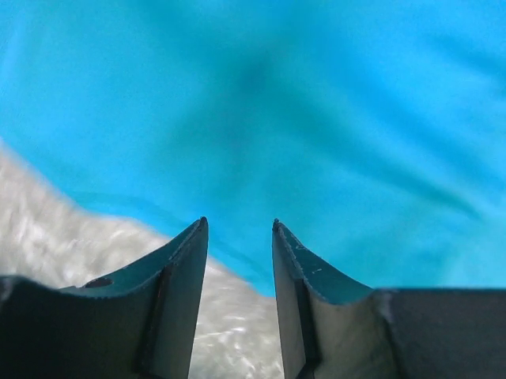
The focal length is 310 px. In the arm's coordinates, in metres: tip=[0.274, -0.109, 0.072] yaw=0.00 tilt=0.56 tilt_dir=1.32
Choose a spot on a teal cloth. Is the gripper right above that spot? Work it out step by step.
Teal cloth: pixel (346, 120)
Where the gripper would land: (229, 185)
Offset right in the image ≈ 0.079 m
Offset up in the image ≈ 0.043 m
Image right, in the arm's axes = (cos(yaw), sin(yaw)) = (cos(0.00), sin(0.00)) = (1.000, 0.000)
Image up, in the arm's axes = (-sin(yaw), cos(yaw)) = (0.000, 1.000)
Move = offset right × image right + offset up × image up = 0.079 × (1.000, 0.000) + 0.043 × (0.000, 1.000) = (0.079, 0.043) m
Target = tip + move = (0.274, -0.109) + (0.079, 0.043) = (0.353, -0.066) m
Length of the move = √(0.079² + 0.043²) = 0.090 m
Lined up (within 0.02 m)? 0.090 ≥ 0.02, so no
